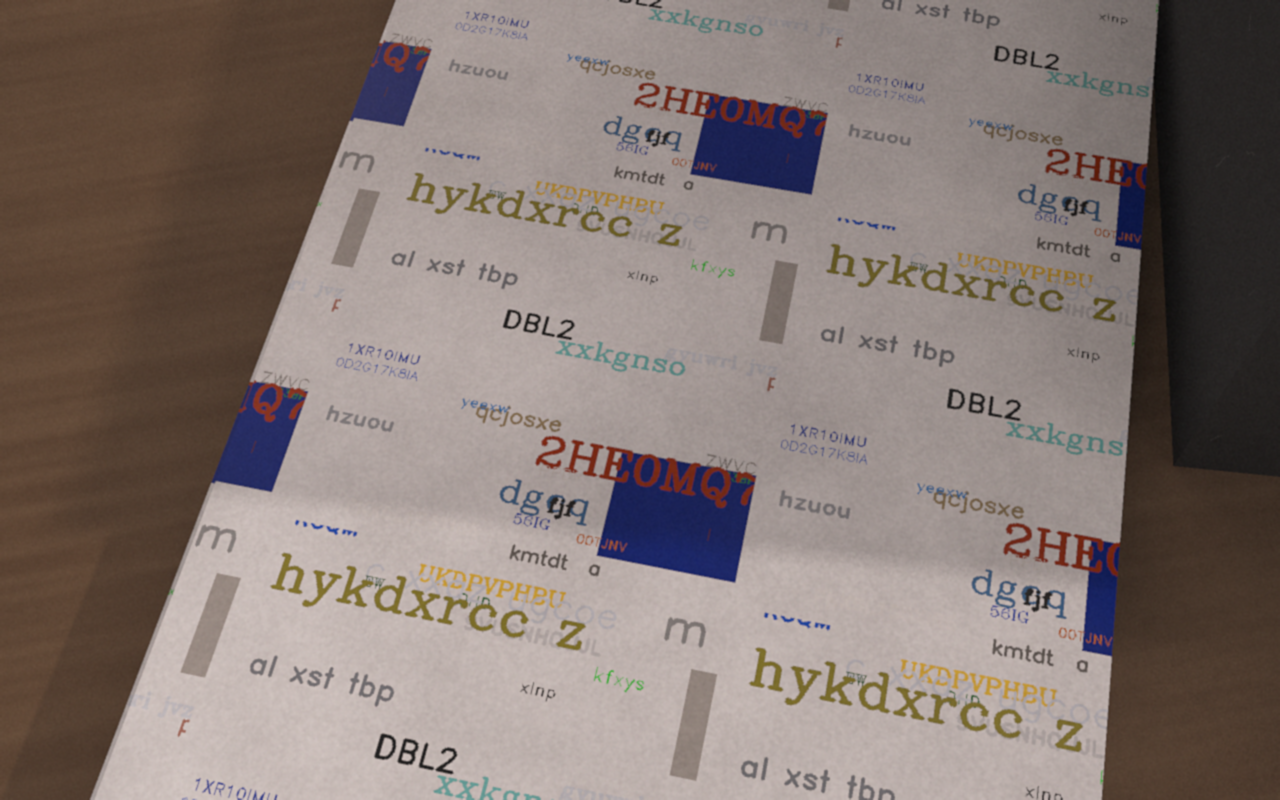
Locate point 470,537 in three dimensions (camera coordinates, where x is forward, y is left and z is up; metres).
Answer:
(0.233, 0.025, -0.021)

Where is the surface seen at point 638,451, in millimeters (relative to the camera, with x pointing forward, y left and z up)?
(239, 0, -8)

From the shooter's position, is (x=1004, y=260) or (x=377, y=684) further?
(x=1004, y=260)

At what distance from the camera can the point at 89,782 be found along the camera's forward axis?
0.229 meters

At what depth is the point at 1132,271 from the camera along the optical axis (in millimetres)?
255

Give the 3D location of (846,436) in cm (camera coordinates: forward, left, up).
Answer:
(24.0, -3.2, -0.6)

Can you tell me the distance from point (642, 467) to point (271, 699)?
64mm

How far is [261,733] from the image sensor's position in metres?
0.219

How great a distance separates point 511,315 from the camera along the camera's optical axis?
251 millimetres

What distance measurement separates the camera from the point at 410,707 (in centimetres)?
22.0

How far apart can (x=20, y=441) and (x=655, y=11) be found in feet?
0.438

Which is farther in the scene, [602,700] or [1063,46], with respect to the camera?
[1063,46]

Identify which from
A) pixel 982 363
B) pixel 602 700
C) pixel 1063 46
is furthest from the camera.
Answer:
pixel 1063 46

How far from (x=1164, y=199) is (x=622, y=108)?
0.097 meters

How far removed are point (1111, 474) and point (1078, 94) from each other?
74 millimetres

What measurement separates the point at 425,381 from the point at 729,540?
0.180ft

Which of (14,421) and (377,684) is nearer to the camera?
(377,684)

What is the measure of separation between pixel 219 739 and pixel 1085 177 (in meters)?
0.166

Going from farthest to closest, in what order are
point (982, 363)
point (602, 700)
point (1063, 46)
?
point (1063, 46)
point (982, 363)
point (602, 700)

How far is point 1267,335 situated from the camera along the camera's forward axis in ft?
0.707

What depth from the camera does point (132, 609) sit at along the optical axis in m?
0.242

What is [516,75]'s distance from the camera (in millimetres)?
275

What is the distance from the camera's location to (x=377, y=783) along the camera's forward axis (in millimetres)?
215
